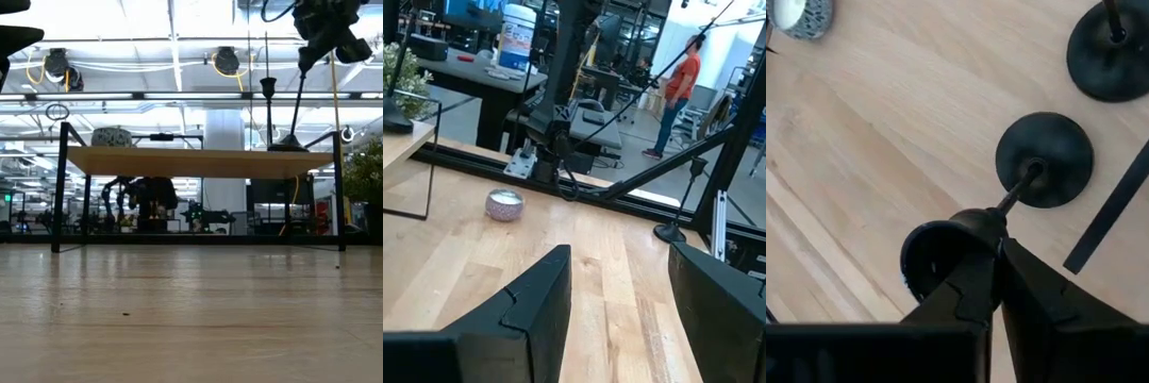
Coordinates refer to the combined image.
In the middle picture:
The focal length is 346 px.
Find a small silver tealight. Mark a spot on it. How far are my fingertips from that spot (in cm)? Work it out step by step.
Where the fingertips would meet: pixel (618, 255), depth ≈ 11.0 cm
Small silver tealight: pixel (505, 202), depth ≈ 56.2 cm
Ahead = object depth − fingertip depth = 56.2 − 11.0 = 45.2 cm
Right of the fingertips ≈ -14.1 cm
Down from the fingertips ≈ -0.7 cm
Straight-line distance = √(ahead² + right² + down²) = √(45.2² + (-14.1)² + (-0.7)²) = 47.4 cm
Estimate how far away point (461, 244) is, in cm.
48.7
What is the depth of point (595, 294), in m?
0.464
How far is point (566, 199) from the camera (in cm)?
72.0
